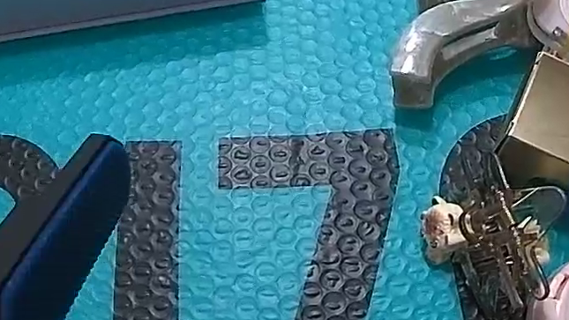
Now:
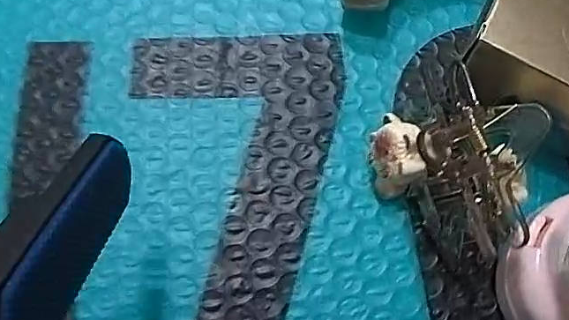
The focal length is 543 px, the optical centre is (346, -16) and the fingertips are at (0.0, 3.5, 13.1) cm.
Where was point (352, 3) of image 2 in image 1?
[402, 103]
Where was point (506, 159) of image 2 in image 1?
[530, 230]
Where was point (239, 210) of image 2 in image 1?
[315, 277]
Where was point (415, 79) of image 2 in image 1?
[457, 165]
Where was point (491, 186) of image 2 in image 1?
[519, 252]
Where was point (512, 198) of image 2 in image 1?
[535, 261]
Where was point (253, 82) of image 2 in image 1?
[322, 173]
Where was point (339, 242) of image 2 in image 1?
[397, 300]
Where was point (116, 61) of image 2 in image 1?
[203, 157]
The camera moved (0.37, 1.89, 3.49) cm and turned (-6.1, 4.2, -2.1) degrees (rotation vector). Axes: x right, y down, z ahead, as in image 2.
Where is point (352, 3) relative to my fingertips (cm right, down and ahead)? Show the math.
Match in image 1: (402, 103)
Lens distortion: too large to triangulate
Estimated depth ≈ 18.4 cm
Right of the camera = (x - centre x) × depth / focal length = (352 - 346) × 18.4 / 543 = 0.2 cm
Down from the camera = (y - centre y) × depth / focal length = (3 - (-16)) × 18.4 / 543 = 0.6 cm
Offset = (right, down, depth) - fingertips = (0.2, 0.6, 18.4) - (0.0, 3.5, 13.1) = (0.2, -2.9, 5.3) cm
Between the fingers? no
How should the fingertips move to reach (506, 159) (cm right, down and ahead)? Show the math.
Match in image 1: (530, 230)
Lens distortion: too large to triangulate
Estimated depth ≈ 13.2 cm
Right of the camera ≈ 4.2 cm
Down from the camera ≈ 4.6 cm
Offset = (right, down, depth) - fingertips = (4.2, 4.6, 13.2) - (0.0, 3.5, 13.1) = (4.2, 1.1, 0.1) cm
Between the fingers? maybe
